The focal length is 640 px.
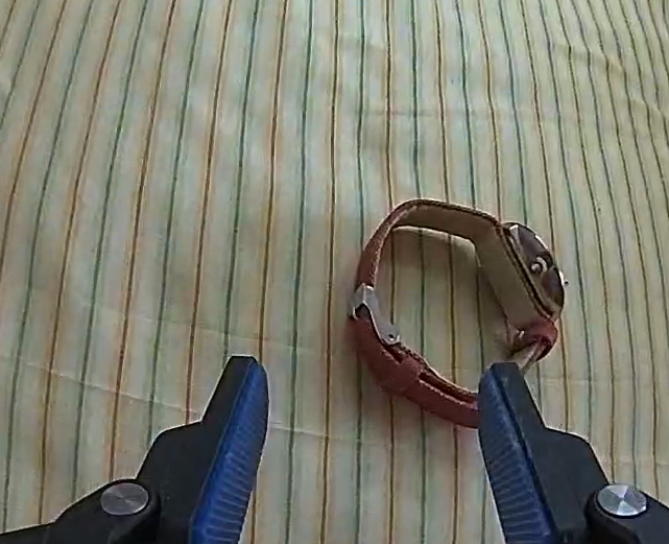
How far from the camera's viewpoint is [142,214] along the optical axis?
0.554 ft

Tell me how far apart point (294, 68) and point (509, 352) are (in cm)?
10.9

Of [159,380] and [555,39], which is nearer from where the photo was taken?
[159,380]

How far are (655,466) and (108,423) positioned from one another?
16.5 centimetres

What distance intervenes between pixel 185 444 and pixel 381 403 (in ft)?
0.28

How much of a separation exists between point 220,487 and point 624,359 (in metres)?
0.15

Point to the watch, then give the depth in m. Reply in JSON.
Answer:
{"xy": [460, 308], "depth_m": 0.185}

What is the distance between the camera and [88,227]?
0.16 m

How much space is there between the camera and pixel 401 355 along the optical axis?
0.522 feet

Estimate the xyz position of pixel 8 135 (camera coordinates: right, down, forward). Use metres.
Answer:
(-0.093, -0.037, 0.164)

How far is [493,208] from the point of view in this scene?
0.20 meters

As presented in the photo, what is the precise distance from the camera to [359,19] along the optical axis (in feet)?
0.68

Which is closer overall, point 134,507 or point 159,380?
point 134,507

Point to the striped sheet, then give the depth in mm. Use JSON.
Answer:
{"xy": [1, 141], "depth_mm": 163}

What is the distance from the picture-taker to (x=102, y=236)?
164 mm

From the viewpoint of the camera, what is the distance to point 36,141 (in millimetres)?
166

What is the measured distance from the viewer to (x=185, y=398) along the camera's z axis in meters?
0.16

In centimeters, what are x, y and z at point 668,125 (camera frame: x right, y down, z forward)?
(13.6, -5.8, 23.2)

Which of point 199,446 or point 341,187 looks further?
point 341,187
